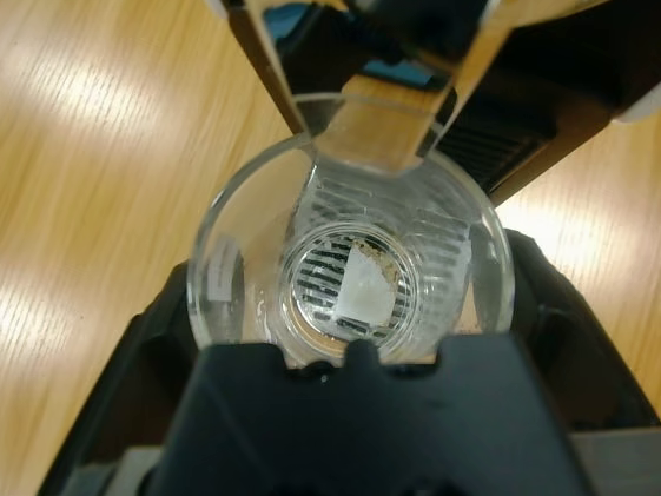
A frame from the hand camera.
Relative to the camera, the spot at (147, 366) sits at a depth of 80 millimetres.
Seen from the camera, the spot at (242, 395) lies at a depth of 50 millimetres.
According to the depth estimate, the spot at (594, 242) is 175 millimetres from the camera.
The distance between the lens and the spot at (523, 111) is 77 millimetres.
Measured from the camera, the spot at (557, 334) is 78 millimetres away.
